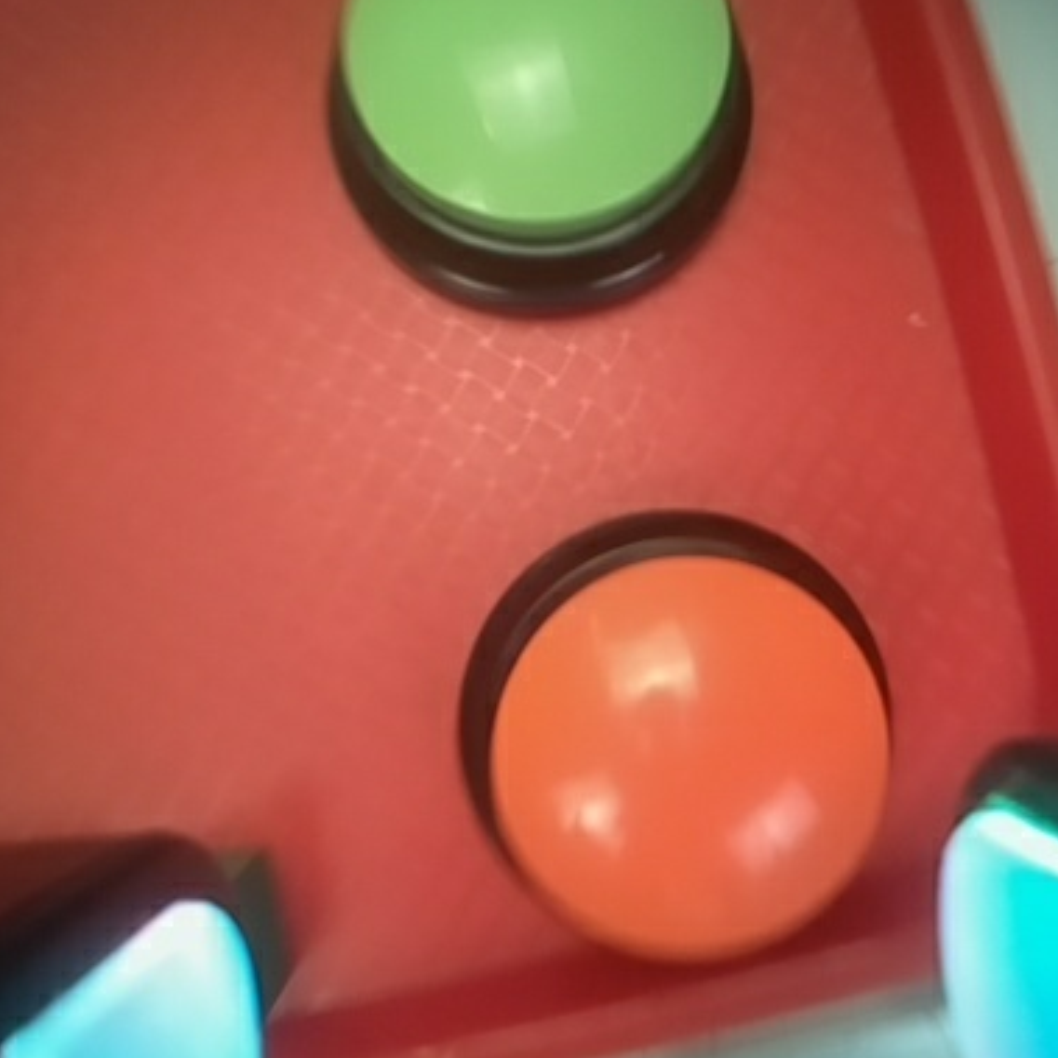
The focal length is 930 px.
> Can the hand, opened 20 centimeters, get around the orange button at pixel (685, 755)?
yes
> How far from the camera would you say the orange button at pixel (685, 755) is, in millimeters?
About 161 millimeters.
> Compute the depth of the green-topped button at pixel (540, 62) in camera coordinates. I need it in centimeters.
I'd say 16.1 centimeters.
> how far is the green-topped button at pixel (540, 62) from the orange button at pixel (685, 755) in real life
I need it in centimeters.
Roughly 12.5 centimeters.
